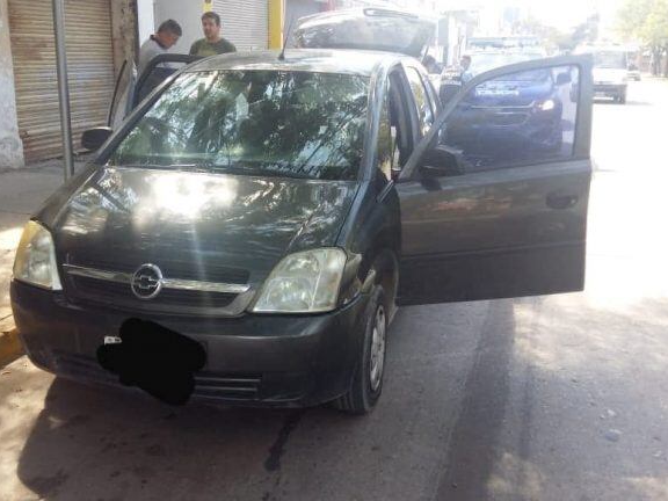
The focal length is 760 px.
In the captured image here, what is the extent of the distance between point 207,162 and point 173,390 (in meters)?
1.33

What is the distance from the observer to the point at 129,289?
3.12m

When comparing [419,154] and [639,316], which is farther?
[639,316]

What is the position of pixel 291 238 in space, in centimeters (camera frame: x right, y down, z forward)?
(-18, -5, 324)

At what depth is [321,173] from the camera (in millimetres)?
3817

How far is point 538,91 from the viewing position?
5273 millimetres

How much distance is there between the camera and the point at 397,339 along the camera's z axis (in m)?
4.82

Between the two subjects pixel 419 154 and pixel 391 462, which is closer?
pixel 391 462

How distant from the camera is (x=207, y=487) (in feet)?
10.2

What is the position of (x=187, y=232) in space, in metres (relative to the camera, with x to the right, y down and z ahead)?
(-0.63, -0.08, 3.24)

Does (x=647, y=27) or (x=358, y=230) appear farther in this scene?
(x=647, y=27)

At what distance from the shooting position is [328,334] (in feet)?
10.3

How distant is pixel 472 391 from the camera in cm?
409

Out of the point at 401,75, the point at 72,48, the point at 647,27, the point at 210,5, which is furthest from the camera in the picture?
the point at 647,27

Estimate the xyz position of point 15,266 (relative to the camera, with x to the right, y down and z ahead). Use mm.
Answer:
(-1477, 73, 3451)

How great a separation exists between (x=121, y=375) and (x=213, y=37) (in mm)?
5629

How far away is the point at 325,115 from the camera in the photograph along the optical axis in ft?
13.7

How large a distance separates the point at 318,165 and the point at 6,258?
2.98m

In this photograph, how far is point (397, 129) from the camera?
14.9ft

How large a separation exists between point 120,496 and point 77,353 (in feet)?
2.05

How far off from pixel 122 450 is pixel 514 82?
13.6 feet

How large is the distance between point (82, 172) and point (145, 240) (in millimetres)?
1029

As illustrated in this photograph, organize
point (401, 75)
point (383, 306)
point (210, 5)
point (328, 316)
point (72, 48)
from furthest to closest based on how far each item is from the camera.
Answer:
point (210, 5) > point (72, 48) > point (401, 75) > point (383, 306) > point (328, 316)
